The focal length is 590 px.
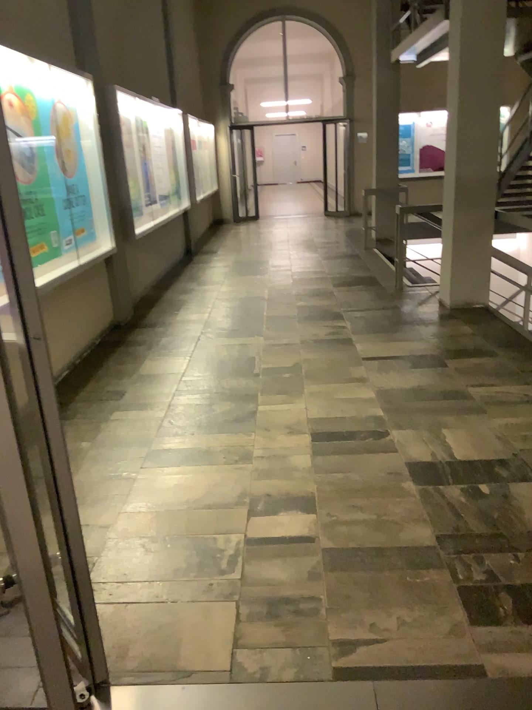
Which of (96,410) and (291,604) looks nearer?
(291,604)

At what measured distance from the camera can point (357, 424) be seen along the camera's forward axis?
335 centimetres

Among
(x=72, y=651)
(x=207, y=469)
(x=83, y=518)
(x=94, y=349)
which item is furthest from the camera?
(x=94, y=349)

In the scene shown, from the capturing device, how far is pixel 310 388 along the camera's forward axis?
390 cm

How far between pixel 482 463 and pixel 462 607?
1.03 m

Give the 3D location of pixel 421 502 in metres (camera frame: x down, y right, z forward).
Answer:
(0.68, 0.68, 2.57)

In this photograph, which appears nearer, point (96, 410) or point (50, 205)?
point (96, 410)

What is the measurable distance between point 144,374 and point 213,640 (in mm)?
2708

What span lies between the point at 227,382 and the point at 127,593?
208 centimetres

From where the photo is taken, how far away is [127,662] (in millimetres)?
1813

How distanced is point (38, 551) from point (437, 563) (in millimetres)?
1429

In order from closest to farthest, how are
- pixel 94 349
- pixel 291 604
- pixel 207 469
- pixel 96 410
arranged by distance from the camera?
pixel 291 604
pixel 207 469
pixel 96 410
pixel 94 349

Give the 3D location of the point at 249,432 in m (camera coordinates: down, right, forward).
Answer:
(0.48, -0.09, 3.34)

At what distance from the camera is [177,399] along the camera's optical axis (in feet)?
12.7

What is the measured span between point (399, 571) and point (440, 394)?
175 cm

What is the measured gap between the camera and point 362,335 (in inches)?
192

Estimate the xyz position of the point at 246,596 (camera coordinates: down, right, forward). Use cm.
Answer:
(88, -6, 207)

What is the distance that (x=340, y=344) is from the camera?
473 cm

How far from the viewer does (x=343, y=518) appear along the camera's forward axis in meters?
2.49

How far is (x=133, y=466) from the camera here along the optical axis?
9.97 ft

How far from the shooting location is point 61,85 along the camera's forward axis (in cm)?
438

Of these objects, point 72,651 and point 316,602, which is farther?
point 316,602

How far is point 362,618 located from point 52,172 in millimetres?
3708
